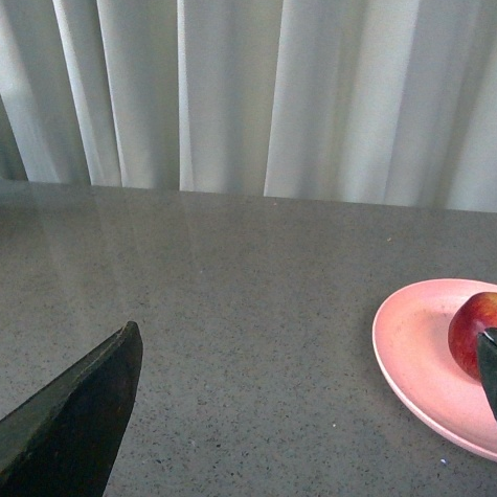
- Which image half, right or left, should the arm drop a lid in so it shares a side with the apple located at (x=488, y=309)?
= right
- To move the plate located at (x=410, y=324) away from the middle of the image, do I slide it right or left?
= right
